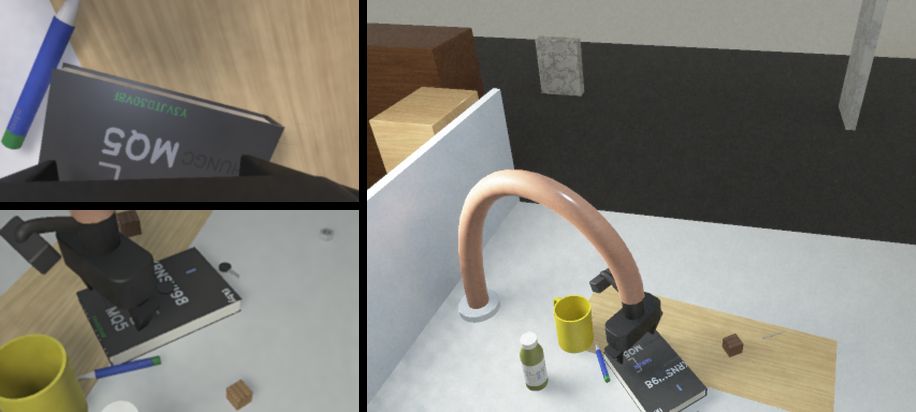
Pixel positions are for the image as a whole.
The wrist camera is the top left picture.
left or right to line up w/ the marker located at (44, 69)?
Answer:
left
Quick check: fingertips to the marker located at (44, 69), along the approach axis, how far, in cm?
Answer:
roughly 2.3 centimetres
